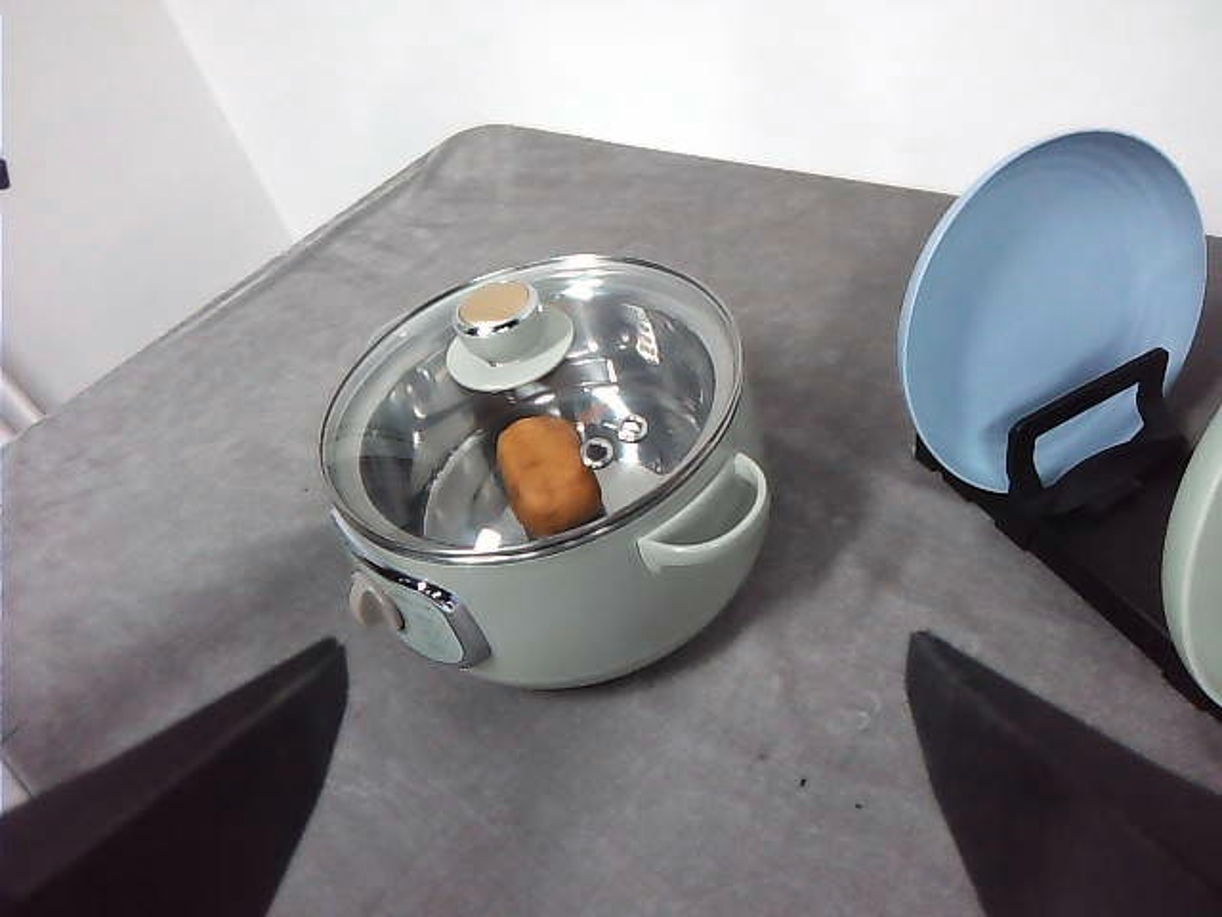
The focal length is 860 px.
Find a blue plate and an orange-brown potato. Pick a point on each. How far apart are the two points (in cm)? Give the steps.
Blue plate: pixel (1060, 295), depth ≈ 49.5 cm
Orange-brown potato: pixel (548, 476), depth ≈ 48.4 cm
Gap in the image plane ≈ 30.9 cm
Depth gap = 49.5 - 48.4 = 1.1 cm
Distance = √(gap in the image plane² + depth gap²) = √(30.9² + 1.1²) = 30.9 cm
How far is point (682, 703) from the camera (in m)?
0.474
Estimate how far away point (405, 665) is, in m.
0.533
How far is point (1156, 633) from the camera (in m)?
0.429
